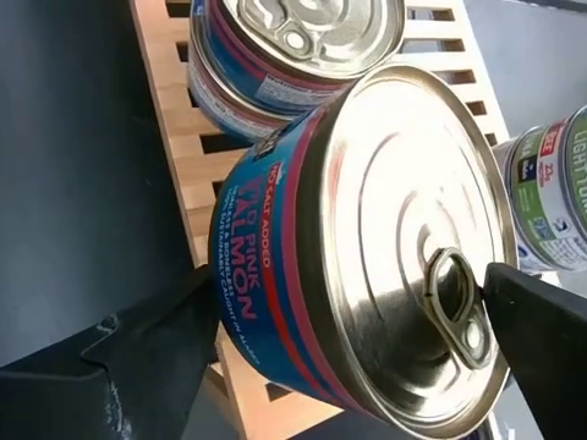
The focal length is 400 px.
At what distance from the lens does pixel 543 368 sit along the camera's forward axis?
7.9 centimetres

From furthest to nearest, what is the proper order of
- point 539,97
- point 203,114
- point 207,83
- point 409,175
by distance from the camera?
point 539,97, point 203,114, point 207,83, point 409,175

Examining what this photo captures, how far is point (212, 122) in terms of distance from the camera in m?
0.22

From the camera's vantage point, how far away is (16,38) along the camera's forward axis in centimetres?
35.5

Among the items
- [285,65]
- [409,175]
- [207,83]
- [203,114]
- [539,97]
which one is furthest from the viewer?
[539,97]

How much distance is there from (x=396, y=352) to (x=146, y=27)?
21.2 cm

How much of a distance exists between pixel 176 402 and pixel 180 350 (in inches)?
0.41

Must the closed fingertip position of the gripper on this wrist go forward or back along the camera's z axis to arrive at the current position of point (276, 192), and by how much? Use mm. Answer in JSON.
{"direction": "back", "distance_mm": 21}

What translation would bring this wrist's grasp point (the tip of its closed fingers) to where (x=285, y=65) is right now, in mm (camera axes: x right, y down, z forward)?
(-22, -76, 41)

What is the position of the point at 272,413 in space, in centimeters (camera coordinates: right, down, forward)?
(-1.0, 9.7, 20.0)

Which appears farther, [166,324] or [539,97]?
[539,97]

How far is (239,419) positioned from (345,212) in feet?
0.51

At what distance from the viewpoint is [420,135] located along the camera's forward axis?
4.14 inches

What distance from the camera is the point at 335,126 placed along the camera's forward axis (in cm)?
8.1

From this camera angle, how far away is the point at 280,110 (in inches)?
7.20

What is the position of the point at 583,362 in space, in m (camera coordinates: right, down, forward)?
(0.053, 0.026, 0.068)

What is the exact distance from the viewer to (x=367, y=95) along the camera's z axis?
94 mm

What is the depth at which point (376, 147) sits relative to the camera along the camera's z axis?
0.09m

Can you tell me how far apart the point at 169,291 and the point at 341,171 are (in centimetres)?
4.5

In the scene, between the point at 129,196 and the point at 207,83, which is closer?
the point at 207,83

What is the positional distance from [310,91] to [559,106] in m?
2.35

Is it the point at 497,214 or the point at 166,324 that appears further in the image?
the point at 497,214

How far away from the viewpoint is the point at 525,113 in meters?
1.85

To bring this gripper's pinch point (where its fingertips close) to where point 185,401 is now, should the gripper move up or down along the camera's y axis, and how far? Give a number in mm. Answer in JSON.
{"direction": "down", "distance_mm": 20}

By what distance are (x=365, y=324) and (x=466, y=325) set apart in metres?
0.03

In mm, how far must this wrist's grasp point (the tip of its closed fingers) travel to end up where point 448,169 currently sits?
41

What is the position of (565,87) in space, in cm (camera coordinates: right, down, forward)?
(148.0, -72.3, 203.5)
